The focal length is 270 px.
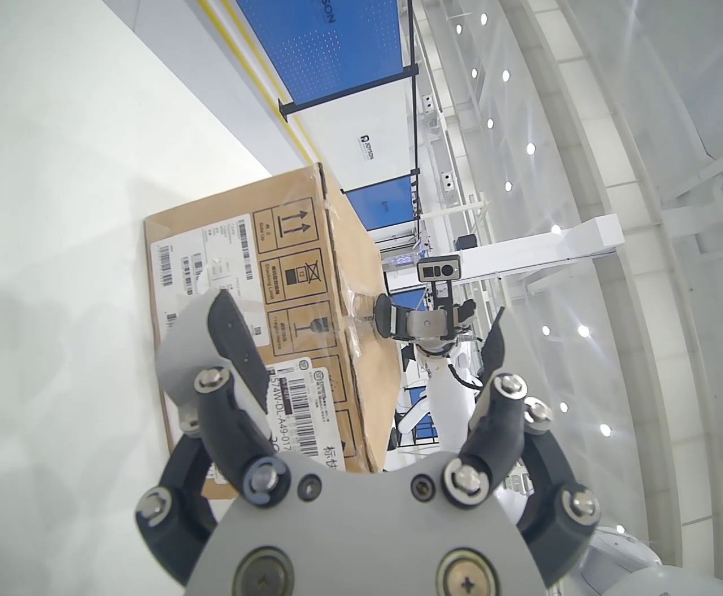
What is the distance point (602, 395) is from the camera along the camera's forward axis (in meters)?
4.992

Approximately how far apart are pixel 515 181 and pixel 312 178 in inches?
284.46

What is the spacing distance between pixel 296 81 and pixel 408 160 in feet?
4.679

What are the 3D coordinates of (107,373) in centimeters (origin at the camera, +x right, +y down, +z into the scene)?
(-18.5, 5.4, 18.2)

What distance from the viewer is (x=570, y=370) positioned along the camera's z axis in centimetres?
558.4

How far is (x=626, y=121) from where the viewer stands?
4120 mm

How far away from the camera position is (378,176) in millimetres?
3168

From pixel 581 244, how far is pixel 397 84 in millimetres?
4415

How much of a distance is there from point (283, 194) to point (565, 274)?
6.948 metres

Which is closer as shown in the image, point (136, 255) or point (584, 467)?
point (136, 255)

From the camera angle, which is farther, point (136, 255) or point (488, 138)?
point (488, 138)

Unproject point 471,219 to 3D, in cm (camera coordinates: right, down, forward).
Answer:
(249.3, -185.8, 633.1)

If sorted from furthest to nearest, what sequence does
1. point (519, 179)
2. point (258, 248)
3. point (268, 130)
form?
point (519, 179) → point (268, 130) → point (258, 248)

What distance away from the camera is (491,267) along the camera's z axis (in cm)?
541.9

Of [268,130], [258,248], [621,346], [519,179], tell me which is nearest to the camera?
[258,248]

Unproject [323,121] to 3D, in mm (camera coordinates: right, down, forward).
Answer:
(-375, -1569, 2344)

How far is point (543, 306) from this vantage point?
609.6 cm

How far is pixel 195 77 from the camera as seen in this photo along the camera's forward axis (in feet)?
3.948

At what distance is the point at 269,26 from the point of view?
1.546 metres

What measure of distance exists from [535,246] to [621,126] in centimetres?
244.4

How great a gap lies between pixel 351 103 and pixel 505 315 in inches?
105.18

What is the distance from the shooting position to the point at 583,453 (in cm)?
521.9
